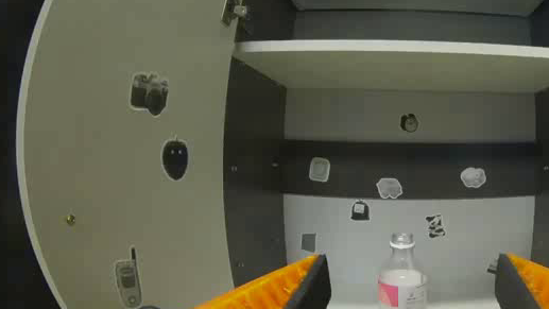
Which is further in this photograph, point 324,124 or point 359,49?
point 324,124

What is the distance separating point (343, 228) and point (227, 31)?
435 mm

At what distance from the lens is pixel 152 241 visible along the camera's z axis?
0.27 meters

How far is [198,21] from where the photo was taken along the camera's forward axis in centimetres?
31.9

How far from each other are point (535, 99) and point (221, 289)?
61.5 cm

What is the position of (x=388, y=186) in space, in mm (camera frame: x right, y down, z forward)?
(199, 67, 579)

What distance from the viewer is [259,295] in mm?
122

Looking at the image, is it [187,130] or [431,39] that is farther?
[431,39]

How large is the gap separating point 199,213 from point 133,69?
0.17 m

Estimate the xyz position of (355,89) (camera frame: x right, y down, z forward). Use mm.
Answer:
(144, -134, 594)

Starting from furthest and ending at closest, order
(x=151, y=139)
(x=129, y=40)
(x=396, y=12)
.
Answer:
(x=396, y=12)
(x=151, y=139)
(x=129, y=40)

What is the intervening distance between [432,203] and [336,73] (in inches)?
12.20

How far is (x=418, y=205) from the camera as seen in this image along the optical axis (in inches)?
22.05

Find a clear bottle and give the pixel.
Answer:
(402, 302)

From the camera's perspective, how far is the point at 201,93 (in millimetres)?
347

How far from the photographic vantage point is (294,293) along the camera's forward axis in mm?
125

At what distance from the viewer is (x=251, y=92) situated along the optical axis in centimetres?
49.5

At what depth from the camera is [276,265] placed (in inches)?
23.86
